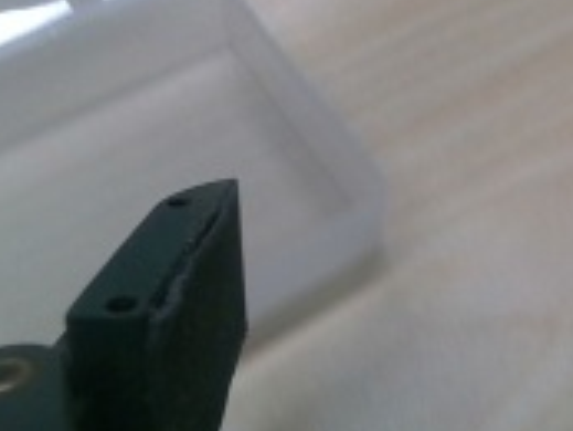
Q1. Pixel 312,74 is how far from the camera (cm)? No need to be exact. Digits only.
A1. 17

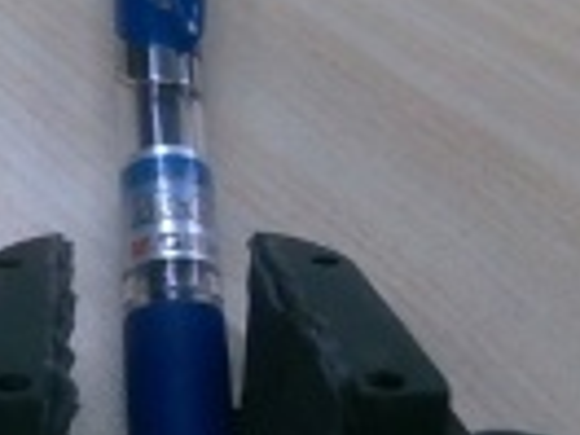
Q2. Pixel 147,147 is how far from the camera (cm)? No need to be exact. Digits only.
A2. 12

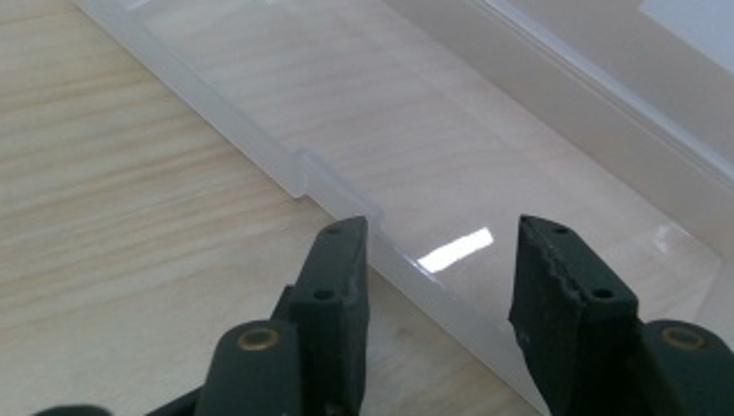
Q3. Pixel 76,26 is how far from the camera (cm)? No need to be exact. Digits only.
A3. 14

